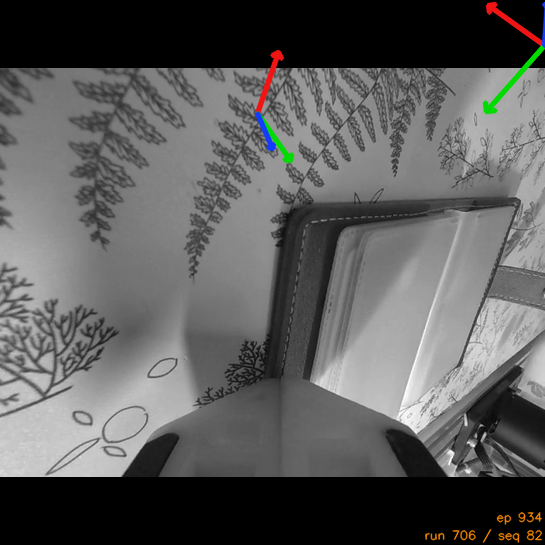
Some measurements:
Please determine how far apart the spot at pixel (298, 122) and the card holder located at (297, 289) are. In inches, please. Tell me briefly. Roughly 1.5 inches.
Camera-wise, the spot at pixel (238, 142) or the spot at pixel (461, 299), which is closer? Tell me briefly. The spot at pixel (238, 142), it seems.
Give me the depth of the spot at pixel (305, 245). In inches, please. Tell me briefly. Around 3.0 inches.
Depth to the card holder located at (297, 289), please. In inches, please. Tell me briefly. Its depth is about 3.2 inches.
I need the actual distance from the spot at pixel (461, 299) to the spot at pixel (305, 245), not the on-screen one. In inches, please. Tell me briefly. Just about 4.5 inches.
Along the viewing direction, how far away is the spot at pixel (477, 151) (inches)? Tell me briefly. Approximately 5.1 inches.
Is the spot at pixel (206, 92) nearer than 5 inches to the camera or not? Yep.
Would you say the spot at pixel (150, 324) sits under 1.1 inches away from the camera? Nope.
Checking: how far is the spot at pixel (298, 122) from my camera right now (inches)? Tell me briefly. The depth is 2.7 inches.
